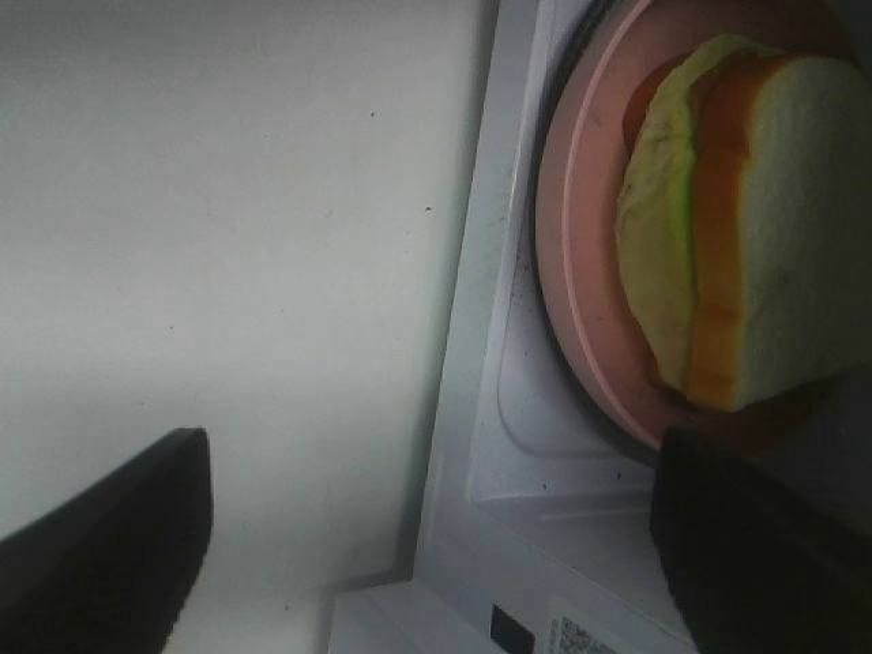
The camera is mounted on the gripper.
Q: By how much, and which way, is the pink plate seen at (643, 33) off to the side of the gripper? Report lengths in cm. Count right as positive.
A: +8.6
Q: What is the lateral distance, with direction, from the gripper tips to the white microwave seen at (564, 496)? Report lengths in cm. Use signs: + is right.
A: +5.8
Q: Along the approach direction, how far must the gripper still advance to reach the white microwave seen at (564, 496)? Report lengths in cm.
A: 14.2
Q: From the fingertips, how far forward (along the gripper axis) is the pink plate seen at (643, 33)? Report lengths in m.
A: 0.190
